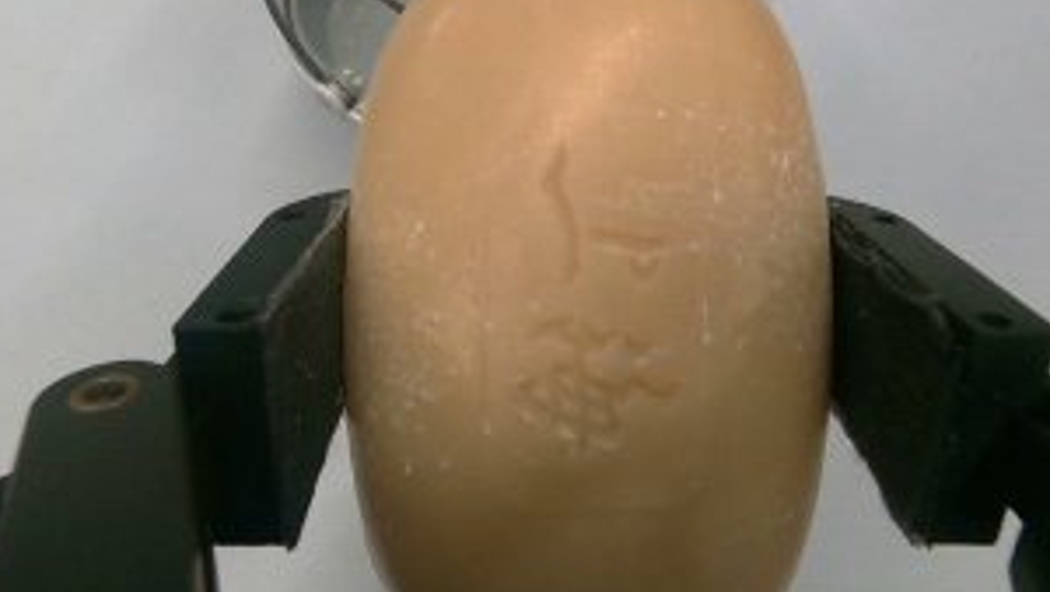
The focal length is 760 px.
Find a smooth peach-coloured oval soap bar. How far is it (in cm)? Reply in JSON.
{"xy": [589, 267], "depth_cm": 7.8}
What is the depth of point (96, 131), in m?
0.214
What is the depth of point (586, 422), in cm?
7.7
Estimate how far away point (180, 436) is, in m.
0.067
